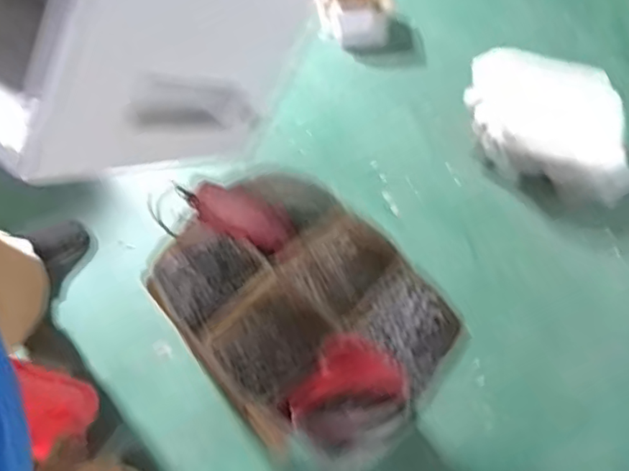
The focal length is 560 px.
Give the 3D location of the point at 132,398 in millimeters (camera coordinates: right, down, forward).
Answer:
(-388, 349, 1197)

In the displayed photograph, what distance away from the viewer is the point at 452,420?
1.122m

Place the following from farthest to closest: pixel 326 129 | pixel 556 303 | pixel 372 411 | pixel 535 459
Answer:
pixel 326 129
pixel 556 303
pixel 535 459
pixel 372 411

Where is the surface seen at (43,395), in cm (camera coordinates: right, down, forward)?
(-51.0, 30.1, 105.8)

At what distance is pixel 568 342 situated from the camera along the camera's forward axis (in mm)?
1174

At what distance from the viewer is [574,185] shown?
4.135ft

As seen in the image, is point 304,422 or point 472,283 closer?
point 304,422

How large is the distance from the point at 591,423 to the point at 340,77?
3.143 feet

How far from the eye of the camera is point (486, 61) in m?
1.293

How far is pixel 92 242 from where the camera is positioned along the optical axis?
1276mm

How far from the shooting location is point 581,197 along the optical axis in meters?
1.269

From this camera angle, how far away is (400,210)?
1.342m

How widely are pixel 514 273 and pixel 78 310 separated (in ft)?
3.230

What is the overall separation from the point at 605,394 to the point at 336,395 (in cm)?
72.5

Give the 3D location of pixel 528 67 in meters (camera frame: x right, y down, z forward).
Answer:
(0.489, -0.386, 1.265)

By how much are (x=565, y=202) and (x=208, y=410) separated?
92.5cm

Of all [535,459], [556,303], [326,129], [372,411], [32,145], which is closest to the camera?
[32,145]

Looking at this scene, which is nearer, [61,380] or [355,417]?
[355,417]

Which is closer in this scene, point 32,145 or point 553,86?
point 32,145

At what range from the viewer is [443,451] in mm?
1093

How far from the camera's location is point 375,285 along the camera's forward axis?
753 millimetres

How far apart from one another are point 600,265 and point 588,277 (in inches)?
1.62

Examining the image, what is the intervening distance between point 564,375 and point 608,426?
4.79 inches
